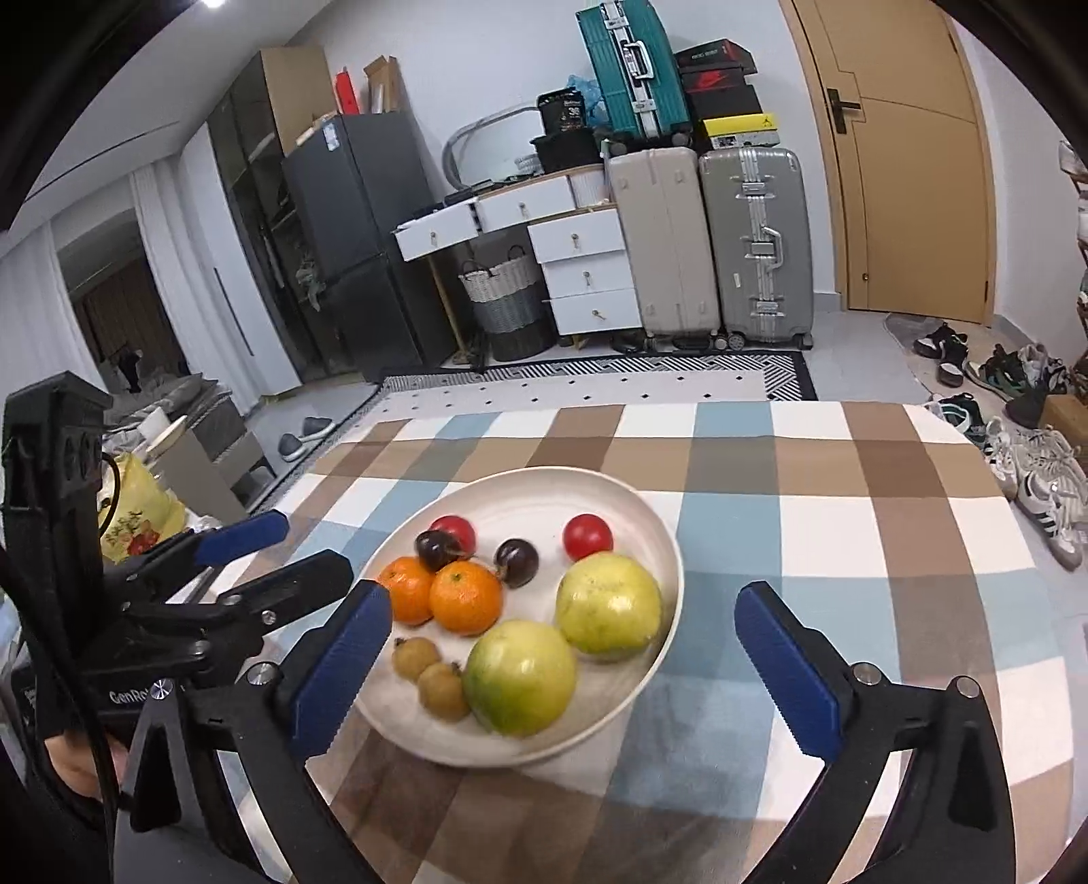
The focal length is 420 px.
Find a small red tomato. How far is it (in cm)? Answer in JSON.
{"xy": [587, 535], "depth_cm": 22.9}
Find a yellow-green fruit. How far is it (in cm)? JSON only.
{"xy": [610, 600], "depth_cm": 16.6}
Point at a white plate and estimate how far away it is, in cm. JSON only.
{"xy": [530, 504], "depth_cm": 28.8}
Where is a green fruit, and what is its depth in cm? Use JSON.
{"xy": [519, 679], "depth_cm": 14.6}
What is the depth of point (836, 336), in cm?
140.8
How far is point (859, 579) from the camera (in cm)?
18.1
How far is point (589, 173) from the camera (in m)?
1.249
